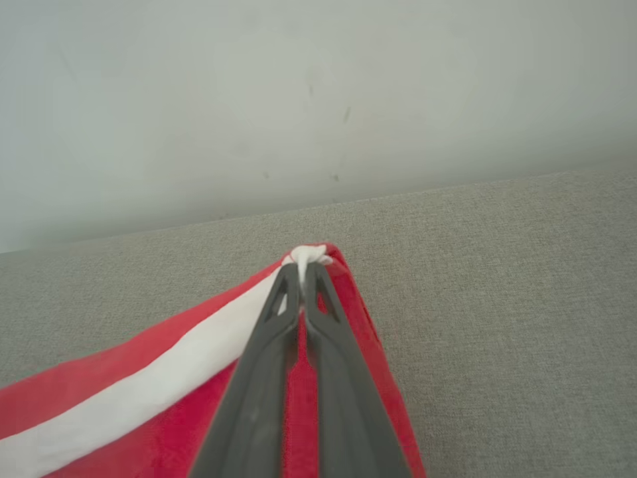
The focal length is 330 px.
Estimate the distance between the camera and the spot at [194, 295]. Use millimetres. 252
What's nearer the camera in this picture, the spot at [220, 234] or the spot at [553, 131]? spot at [220, 234]
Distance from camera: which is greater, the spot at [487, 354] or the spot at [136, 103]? spot at [136, 103]
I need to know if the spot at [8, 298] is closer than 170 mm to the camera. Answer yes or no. No
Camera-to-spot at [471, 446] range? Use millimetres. 159
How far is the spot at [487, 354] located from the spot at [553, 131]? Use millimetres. 283
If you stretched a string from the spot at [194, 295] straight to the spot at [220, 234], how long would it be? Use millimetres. 63
